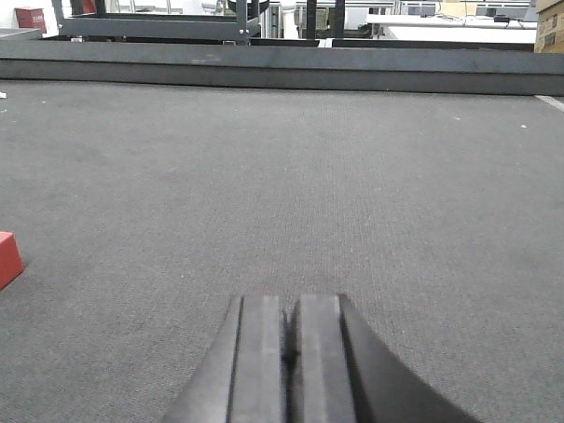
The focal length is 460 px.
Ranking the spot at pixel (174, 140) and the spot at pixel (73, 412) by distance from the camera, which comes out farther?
the spot at pixel (174, 140)

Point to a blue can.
not found

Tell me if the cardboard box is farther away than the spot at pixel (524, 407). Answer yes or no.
yes

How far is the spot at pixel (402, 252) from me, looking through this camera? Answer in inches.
15.5 in

